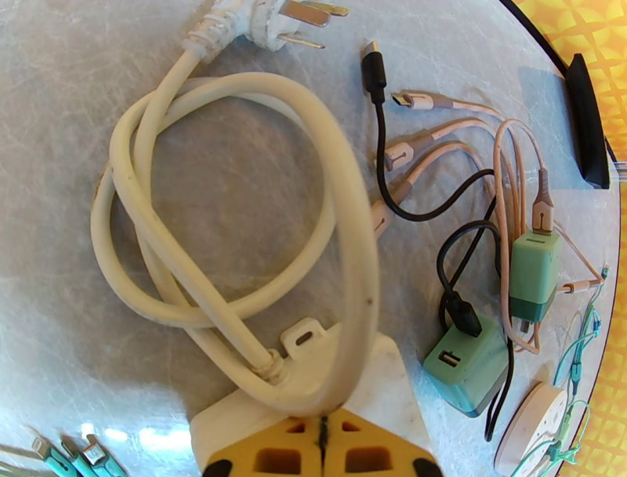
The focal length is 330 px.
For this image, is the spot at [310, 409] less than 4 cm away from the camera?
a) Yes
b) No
b
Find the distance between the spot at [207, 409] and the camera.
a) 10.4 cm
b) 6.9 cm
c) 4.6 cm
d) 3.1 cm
a
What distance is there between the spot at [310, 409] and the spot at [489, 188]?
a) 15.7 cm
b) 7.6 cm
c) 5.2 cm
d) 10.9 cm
a
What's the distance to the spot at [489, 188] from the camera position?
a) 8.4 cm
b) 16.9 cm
b
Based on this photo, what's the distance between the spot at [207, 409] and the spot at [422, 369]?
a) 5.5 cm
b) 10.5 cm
b
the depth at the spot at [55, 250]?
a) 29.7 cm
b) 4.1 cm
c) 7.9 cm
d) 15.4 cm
c
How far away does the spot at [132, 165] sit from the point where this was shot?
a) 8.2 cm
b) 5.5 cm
a
